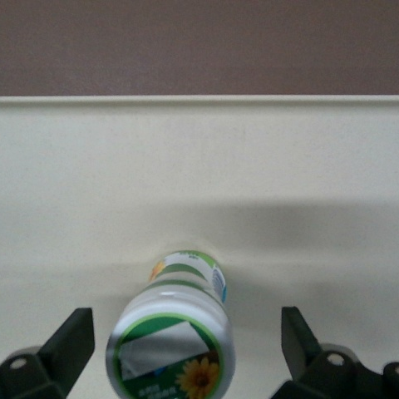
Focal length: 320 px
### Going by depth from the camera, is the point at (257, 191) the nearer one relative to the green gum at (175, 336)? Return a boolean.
false

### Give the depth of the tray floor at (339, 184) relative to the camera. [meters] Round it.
~0.20 meters

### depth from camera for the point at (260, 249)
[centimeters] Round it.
~21 centimeters

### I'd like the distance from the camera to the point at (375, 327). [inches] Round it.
~8 inches

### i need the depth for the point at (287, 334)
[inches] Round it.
~5 inches

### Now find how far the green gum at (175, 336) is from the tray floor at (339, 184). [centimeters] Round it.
~14 centimeters

